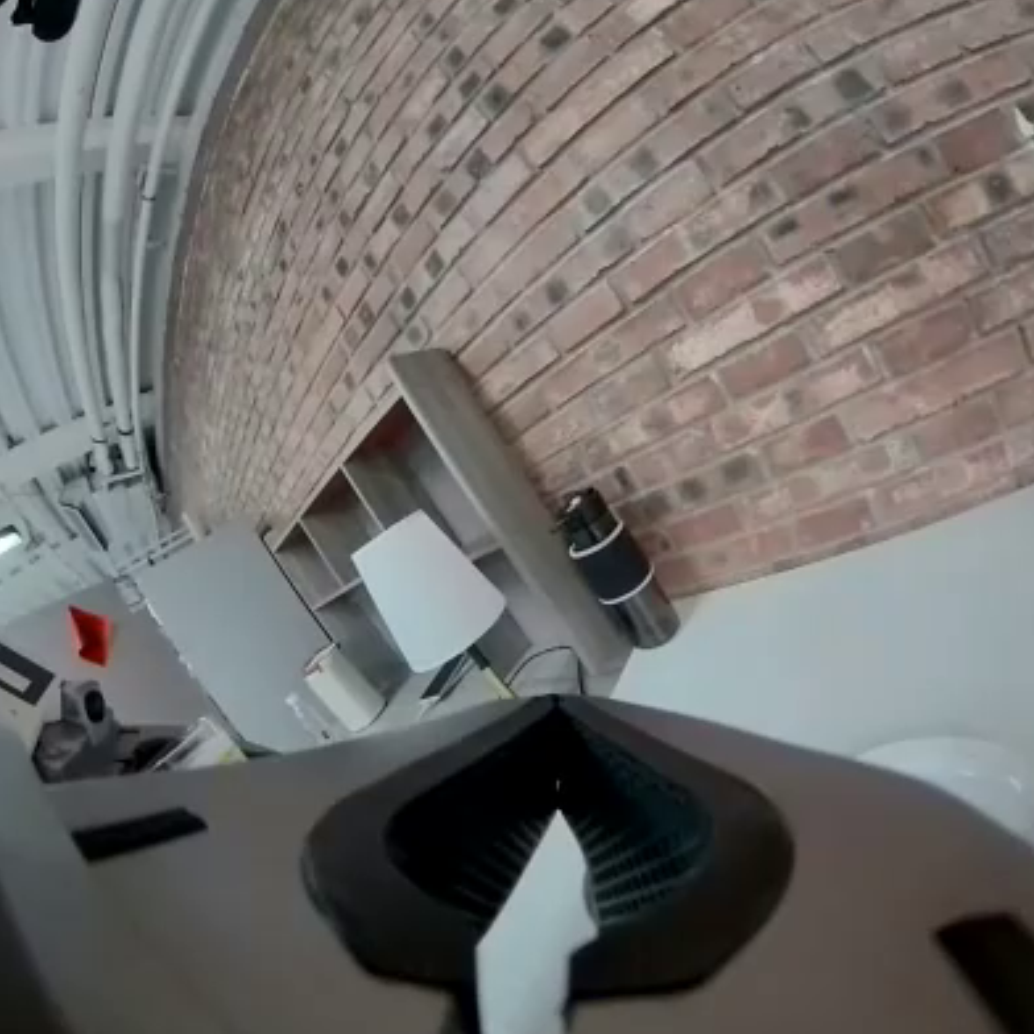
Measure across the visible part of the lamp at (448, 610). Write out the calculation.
Real size ≈ 14.4 cm
Edge pixels: (397, 640), (493, 585)
Size in pixels = sqrt((493 - 397)^2 + (640 - 585)^2) = 111 px
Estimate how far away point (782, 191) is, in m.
0.347
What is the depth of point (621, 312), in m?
0.498
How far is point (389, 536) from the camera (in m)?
0.481
